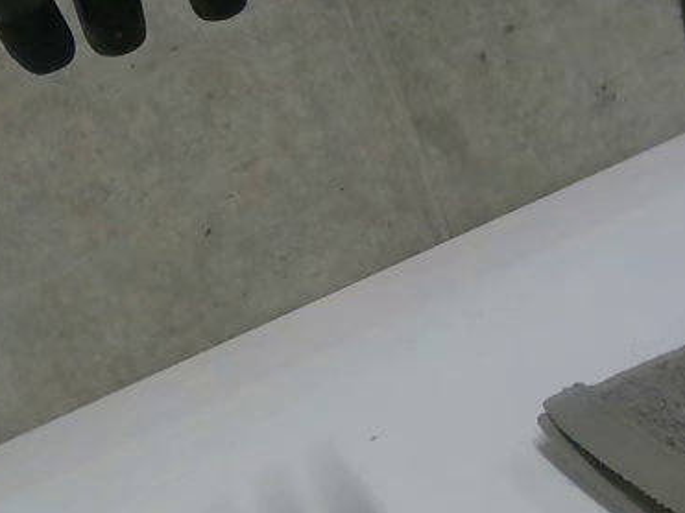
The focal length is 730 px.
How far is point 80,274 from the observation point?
2.081 ft

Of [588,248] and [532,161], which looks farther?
[532,161]

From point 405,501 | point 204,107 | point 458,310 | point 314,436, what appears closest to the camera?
point 405,501

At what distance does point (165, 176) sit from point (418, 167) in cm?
23.7

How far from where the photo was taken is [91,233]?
0.633m

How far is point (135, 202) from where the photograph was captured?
2.096 feet

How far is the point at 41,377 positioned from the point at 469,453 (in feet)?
1.476

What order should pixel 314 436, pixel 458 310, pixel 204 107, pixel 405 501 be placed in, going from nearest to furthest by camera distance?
pixel 405 501
pixel 314 436
pixel 458 310
pixel 204 107

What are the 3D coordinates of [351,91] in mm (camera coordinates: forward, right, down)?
(674, 8, -154)

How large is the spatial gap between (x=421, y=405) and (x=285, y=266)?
1.025ft

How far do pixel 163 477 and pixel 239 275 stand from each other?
0.264 m

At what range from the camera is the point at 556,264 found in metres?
0.518

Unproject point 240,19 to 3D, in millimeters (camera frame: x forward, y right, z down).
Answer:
(644, -91, -212)

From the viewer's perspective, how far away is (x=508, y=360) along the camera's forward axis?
0.398 m

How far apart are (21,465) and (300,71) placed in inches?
16.01

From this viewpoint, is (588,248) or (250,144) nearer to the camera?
(588,248)

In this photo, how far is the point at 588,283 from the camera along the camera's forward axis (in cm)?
46.1

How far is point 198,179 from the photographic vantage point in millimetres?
650

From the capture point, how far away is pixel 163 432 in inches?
19.78

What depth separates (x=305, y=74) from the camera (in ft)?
2.173

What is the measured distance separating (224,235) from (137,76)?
0.519 ft

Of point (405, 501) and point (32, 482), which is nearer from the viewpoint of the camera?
point (405, 501)

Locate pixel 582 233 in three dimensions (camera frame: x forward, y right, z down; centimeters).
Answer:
(56.7, 18.7, -1.8)
